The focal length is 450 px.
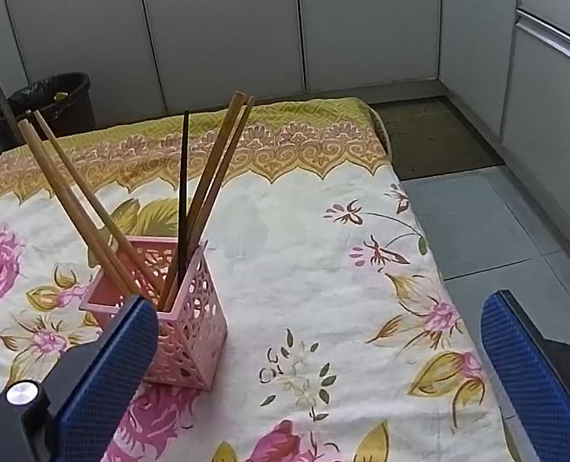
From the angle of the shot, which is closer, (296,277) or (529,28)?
(296,277)

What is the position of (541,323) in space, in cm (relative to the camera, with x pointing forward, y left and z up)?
(68.0, -44.0, -17.3)

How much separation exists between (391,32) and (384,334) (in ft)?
3.344

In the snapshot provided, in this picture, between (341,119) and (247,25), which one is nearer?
(341,119)

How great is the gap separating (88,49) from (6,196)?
0.676 meters

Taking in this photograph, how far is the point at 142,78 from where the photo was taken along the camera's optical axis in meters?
1.146

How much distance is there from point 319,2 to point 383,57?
0.250 metres

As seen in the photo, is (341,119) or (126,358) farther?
(341,119)

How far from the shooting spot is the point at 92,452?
0.258 feet

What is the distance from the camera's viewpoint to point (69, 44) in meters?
1.046

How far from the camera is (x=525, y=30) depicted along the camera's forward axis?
0.731 meters

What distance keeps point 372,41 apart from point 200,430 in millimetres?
1114

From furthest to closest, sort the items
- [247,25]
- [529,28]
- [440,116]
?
[440,116], [247,25], [529,28]

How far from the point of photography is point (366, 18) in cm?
109.9

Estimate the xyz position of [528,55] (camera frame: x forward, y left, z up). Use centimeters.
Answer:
(74.4, -48.1, 33.9)

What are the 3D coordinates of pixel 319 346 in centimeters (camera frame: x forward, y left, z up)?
(36.2, -2.7, -9.6)

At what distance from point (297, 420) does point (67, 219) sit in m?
0.378

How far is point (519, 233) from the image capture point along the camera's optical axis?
85.0 centimetres

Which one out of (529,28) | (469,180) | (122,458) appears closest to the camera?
(122,458)

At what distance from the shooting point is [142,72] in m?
1.133

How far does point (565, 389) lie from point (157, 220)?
47.8 cm

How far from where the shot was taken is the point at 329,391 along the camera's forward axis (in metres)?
0.330

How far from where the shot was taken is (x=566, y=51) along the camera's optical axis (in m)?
0.622
